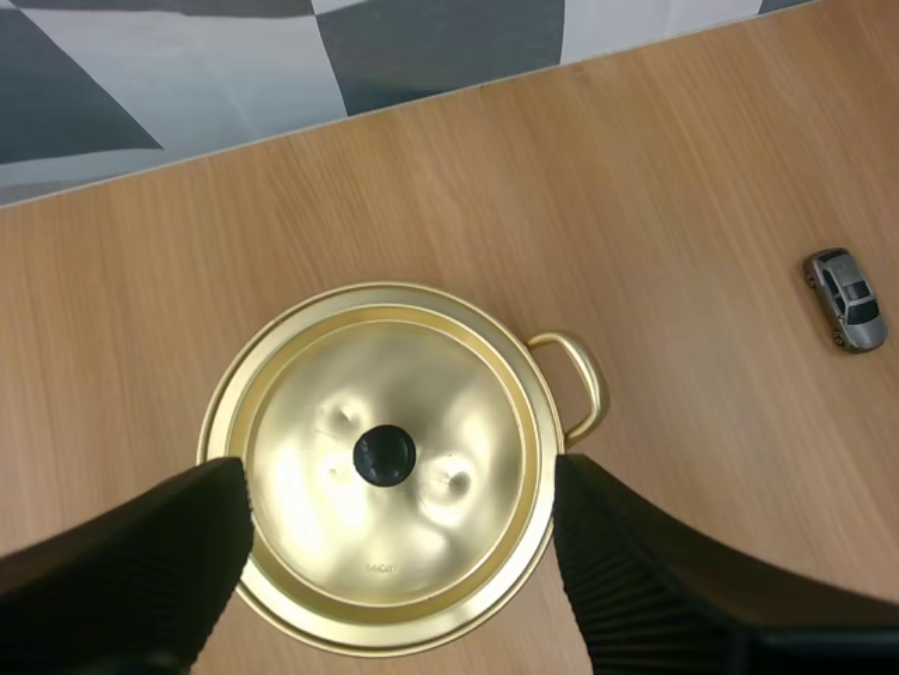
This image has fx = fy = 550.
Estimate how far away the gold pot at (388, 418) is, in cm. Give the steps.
True span ≈ 17.2 cm
Opposite edges: (307, 642), (454, 297)
Span in pixels = √((454 − 307)² + (642 − 297)²) = 375 px
Depth = focal length × true span / span in pixels = 550 × 17.2 / 375 = 25.2 cm
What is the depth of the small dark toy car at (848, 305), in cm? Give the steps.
True span ≈ 6.7 cm
Opposite edges: (823, 250), (869, 350)
Span in pixels = √((869 − 823)² + (350 − 250)²) = 110 px
Depth = focal length × true span / span in pixels = 550 × 6.7 / 110 = 33.5 cm
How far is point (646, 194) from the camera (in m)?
0.369
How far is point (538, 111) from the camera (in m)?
0.384
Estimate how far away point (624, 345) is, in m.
0.345
